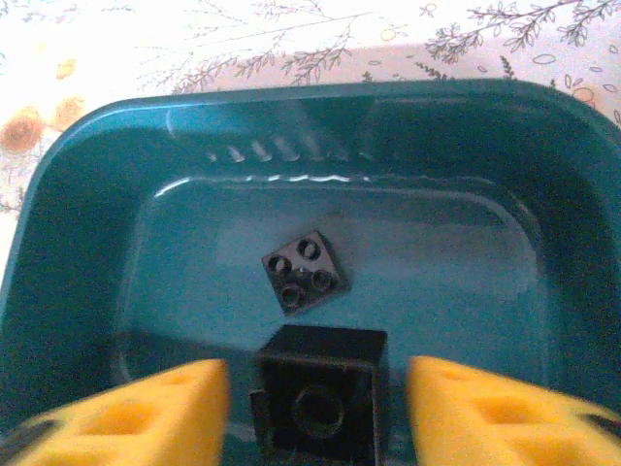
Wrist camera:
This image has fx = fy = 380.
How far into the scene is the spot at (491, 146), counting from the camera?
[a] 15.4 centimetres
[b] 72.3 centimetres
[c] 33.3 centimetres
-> [a]
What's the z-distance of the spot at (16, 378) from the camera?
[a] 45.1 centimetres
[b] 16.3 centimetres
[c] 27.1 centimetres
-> [b]
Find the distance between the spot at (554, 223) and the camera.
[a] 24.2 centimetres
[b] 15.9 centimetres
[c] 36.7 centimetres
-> [b]
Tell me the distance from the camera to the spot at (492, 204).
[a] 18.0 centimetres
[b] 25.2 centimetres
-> [a]
